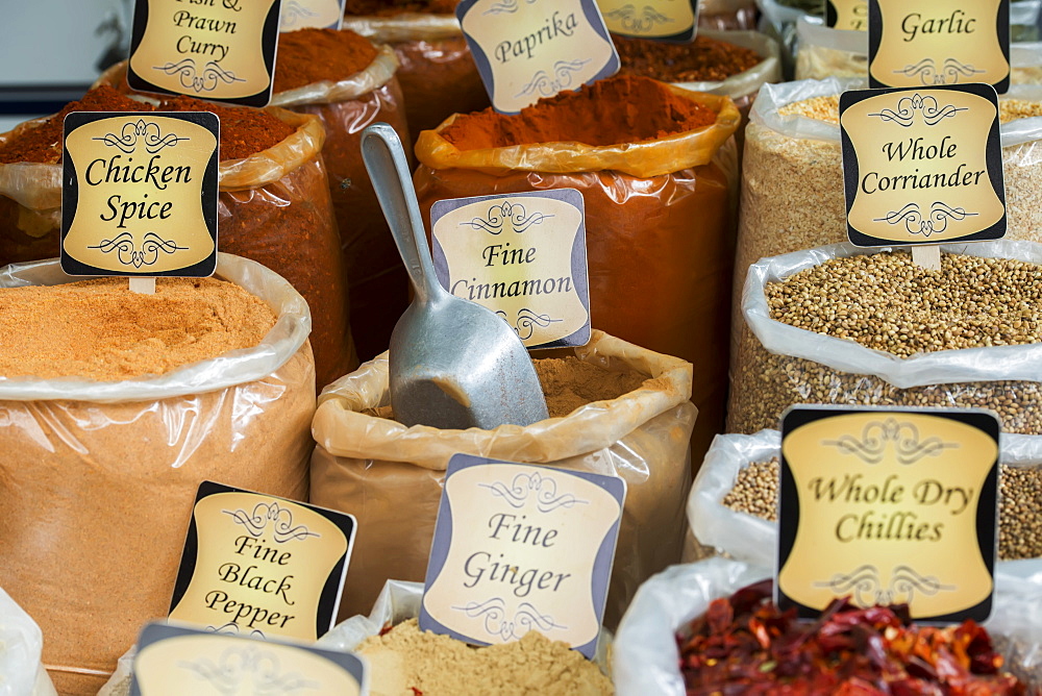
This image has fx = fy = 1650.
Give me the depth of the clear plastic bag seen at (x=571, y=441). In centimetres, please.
112.1 centimetres
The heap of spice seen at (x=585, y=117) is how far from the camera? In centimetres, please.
143.4 centimetres
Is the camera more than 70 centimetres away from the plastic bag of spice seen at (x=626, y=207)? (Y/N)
Y
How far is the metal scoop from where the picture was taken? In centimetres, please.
118.4 centimetres
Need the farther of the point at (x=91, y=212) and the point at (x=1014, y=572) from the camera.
The point at (x=91, y=212)
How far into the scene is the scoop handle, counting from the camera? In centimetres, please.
115.7 centimetres
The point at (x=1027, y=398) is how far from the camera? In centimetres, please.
111.2 centimetres
